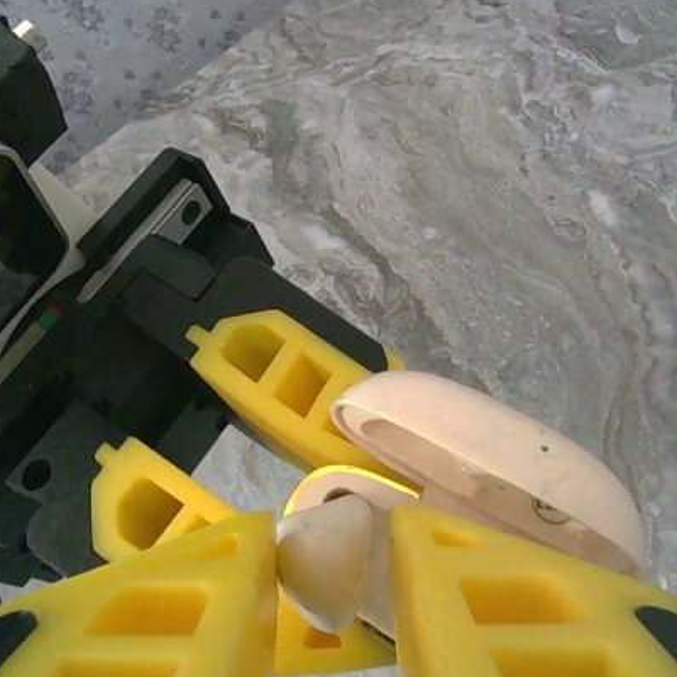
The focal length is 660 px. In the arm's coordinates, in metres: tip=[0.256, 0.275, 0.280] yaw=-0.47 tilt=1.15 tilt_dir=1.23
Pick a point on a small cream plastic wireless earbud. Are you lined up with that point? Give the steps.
Small cream plastic wireless earbud: pixel (324, 569)
Going straight down, the gripper lands at: (336, 540)
Error right in the picture ≈ -0.001 m
Error up in the picture ≈ -0.004 m
Picture right, in the arm's axes = (cos(yaw), sin(yaw)) = (cos(-0.47), sin(-0.47)) = (0.892, -0.453)
Picture up, in the arm's axes = (-sin(yaw), cos(yaw)) = (0.453, 0.892)
Move = error right × picture right + error up × picture up = -0.001 × (0.892, -0.453) + (-0.004) × (0.453, 0.892) = (-0.003, -0.003) m
New position = tip + move = (0.256, 0.275) + (-0.003, -0.003) = (0.253, 0.272) m
Length of the move = √((-0.003)² + (-0.003)²) = 0.004 m
Lined up (within 0.02 m)? 0.004 < 0.02, so yes
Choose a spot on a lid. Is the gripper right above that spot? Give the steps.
Lid: pixel (496, 459)
Going straight down, the gripper lands at: (336, 540)
Error right in the picture ≈ 0.024 m
Error up in the picture ≈ 0.011 m
Picture right, in the arm's axes = (cos(yaw), sin(yaw)) = (cos(-0.47), sin(-0.47)) = (0.892, -0.453)
Picture up, in the arm's axes = (-sin(yaw), cos(yaw)) = (0.453, 0.892)
Move = error right × picture right + error up × picture up = 0.024 × (0.892, -0.453) + 0.011 × (0.453, 0.892) = (0.026, -0.001) m
New position = tip + move = (0.256, 0.275) + (0.026, -0.001) = (0.282, 0.274) m
Length of the move = √(0.026² + (-0.001)²) = 0.026 m
Lined up (within 0.02 m)? 0.026 ≥ 0.02, so no
